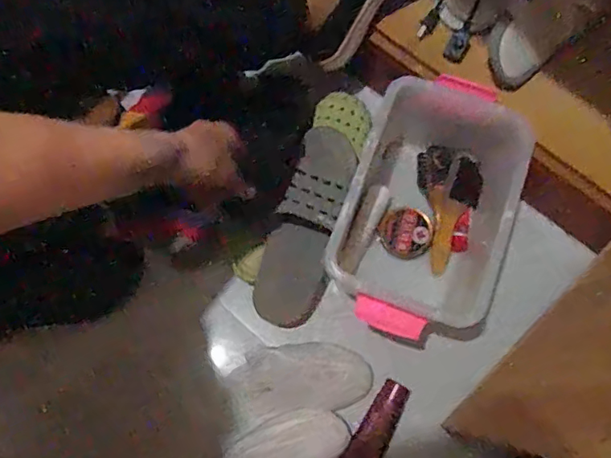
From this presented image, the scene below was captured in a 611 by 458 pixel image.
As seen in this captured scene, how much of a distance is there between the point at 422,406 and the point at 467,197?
26.9 cm

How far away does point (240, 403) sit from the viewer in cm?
61.4

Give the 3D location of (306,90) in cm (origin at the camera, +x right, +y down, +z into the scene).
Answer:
(0.2, -17.8, 67.5)

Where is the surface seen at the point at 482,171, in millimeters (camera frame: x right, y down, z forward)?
(228, -74, 675)

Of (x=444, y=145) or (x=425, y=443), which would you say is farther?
(x=444, y=145)

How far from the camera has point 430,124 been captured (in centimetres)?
67.8

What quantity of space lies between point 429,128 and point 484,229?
0.148 meters

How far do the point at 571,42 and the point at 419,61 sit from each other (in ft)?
0.576

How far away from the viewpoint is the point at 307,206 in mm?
629

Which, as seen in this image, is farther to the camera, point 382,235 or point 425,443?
point 382,235

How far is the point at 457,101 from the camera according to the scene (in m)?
0.663

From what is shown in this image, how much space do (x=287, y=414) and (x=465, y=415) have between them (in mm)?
211

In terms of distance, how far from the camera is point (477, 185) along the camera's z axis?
0.679 metres

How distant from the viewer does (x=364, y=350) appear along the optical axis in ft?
2.136

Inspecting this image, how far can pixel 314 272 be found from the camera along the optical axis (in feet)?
2.152

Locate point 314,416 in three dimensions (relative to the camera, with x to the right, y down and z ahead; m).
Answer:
(0.011, 0.224, 0.625)

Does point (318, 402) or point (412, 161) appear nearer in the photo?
point (318, 402)

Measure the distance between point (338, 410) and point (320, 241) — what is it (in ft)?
0.672

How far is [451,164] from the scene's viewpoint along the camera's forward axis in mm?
683

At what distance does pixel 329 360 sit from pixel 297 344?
0.142 feet

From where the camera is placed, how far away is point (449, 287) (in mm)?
680
